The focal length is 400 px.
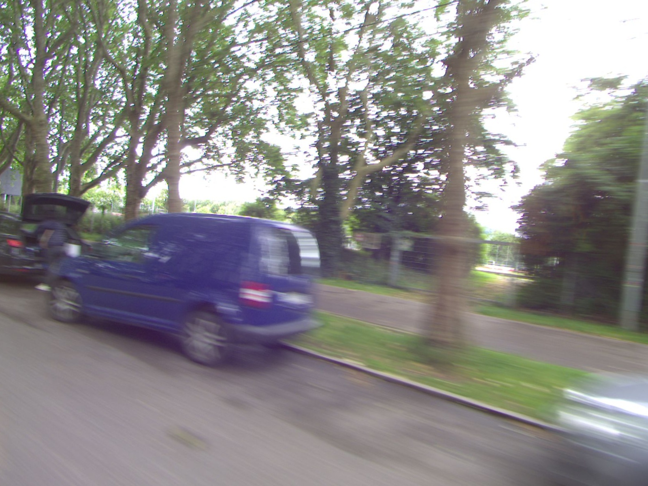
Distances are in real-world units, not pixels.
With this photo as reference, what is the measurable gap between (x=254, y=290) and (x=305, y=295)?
926 millimetres

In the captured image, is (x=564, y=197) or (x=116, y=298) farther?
(x=564, y=197)

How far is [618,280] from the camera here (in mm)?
11424

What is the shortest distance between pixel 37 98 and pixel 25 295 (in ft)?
32.5

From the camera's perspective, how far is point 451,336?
6002 mm

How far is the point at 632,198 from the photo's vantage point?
12.2m

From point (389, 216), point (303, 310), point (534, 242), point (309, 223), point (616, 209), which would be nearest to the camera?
point (303, 310)

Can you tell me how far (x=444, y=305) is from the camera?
6.06 meters

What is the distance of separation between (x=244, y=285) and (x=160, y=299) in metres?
1.31

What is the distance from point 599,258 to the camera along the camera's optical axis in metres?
14.1

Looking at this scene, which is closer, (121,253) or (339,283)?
(121,253)

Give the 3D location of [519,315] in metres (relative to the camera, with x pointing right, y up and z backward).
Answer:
(5.78, -2.06, -11.45)

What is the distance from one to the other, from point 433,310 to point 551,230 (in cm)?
830

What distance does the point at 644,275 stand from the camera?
36.8ft

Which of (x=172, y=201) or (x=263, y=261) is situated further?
(x=172, y=201)

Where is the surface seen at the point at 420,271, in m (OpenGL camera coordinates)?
(6.11, -1.76, -24.88)

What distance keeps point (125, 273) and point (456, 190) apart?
486 centimetres

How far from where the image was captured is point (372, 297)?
1241 cm

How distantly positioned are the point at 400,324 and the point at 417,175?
53.1 feet

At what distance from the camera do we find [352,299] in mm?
11339

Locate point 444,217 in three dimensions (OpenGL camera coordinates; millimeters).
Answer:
(1864, 380, -6069)

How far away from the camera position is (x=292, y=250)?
5.79 metres

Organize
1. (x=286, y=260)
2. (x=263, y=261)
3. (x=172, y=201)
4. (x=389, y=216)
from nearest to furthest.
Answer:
(x=263, y=261), (x=286, y=260), (x=172, y=201), (x=389, y=216)
